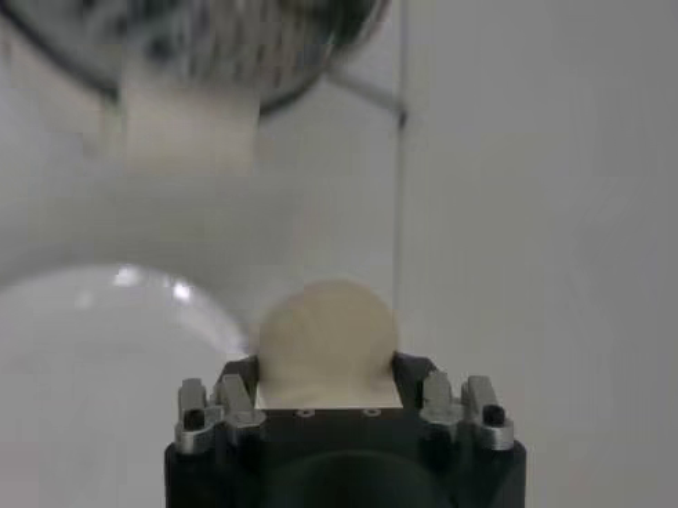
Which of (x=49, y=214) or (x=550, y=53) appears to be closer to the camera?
(x=49, y=214)

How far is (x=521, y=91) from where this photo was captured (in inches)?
29.10

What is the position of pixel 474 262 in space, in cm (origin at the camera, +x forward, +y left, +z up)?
(67.6, -19.5, -1.3)

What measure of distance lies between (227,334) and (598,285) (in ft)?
2.24

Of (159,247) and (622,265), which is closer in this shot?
(159,247)

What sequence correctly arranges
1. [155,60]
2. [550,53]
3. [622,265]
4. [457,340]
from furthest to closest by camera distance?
1. [622,265]
2. [550,53]
3. [457,340]
4. [155,60]

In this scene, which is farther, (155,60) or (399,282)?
(399,282)

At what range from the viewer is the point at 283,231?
521 mm

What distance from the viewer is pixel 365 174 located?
0.59 m

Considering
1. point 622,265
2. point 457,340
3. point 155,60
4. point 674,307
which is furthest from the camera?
point 674,307

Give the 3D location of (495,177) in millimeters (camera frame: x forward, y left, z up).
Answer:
(705, -234, 115)

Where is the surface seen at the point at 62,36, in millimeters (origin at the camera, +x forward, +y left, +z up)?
(276, 175, 138)

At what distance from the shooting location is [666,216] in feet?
3.15

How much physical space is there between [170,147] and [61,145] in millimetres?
210

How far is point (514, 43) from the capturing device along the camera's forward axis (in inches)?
28.95

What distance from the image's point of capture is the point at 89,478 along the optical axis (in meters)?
0.40

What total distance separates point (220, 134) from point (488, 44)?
1.852ft

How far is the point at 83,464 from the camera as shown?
0.40 metres

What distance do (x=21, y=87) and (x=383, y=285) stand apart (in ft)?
1.44

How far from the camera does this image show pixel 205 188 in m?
0.47

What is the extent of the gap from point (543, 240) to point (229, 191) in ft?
1.72

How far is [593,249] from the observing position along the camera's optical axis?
2.706 feet

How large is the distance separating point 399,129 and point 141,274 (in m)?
0.38
